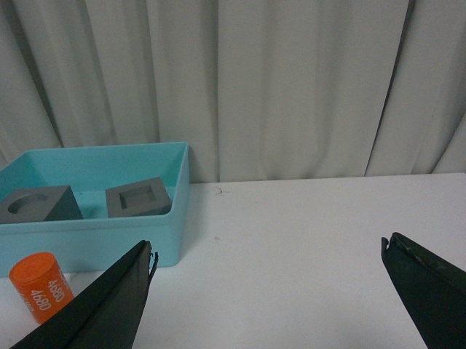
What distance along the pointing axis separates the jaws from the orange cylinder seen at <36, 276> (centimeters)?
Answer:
14.3cm
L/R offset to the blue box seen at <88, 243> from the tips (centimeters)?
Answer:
20.5cm left
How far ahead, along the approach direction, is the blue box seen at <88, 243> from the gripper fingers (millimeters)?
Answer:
216mm
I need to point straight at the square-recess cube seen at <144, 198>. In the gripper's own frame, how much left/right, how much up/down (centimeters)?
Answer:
15.0cm left / 18.8cm down
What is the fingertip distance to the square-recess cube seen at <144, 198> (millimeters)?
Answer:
389mm
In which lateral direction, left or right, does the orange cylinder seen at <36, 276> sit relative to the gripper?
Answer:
left
